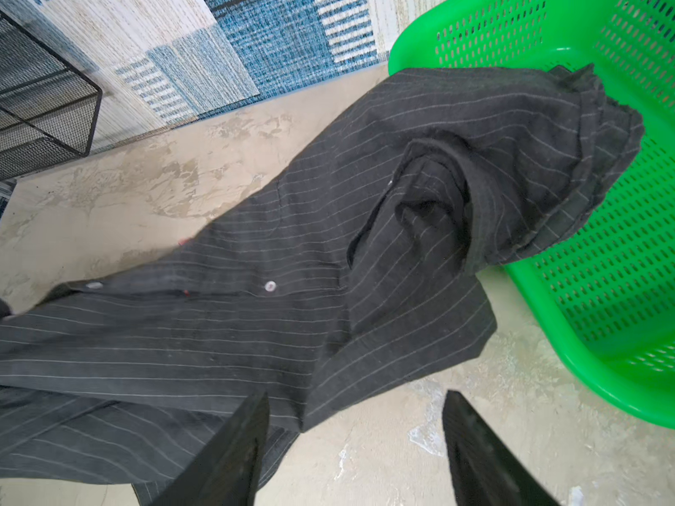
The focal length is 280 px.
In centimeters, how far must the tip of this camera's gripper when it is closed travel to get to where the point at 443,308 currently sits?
12.4

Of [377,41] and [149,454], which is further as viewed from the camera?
[377,41]

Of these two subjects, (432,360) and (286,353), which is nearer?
(432,360)

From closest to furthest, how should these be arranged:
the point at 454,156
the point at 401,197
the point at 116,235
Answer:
the point at 454,156
the point at 401,197
the point at 116,235

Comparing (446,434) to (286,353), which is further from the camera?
(286,353)

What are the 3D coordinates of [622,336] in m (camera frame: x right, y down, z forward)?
(0.240, 0.066, 0.224)

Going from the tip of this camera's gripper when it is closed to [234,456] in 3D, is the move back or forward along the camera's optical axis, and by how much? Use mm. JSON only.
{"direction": "back", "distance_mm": 23}

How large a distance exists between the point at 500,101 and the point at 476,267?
0.114 meters

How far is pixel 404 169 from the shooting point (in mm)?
233

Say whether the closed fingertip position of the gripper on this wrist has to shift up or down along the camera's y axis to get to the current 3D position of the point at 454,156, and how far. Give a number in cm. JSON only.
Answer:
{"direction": "up", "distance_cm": 11.3}

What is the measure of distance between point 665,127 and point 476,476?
1.279 ft

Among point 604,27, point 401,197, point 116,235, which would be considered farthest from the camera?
point 116,235

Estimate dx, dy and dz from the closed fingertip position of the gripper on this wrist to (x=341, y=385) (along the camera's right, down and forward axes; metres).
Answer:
(-0.001, 0.046, 0.126)

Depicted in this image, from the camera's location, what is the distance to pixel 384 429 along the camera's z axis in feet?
0.873

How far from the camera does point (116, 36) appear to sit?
1.406ft

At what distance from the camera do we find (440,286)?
0.659 ft

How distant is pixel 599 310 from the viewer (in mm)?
235

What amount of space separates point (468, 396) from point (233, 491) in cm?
23.7

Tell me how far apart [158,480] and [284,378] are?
0.165 m

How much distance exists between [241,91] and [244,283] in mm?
345

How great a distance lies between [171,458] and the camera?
0.270 metres

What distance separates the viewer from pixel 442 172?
0.688 ft

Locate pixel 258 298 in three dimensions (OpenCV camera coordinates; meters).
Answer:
(-0.087, 0.047, 0.325)

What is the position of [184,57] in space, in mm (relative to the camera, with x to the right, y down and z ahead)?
(-234, -284, 453)

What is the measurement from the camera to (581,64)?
313 millimetres

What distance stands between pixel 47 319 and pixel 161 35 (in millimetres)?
380

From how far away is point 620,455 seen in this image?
207mm
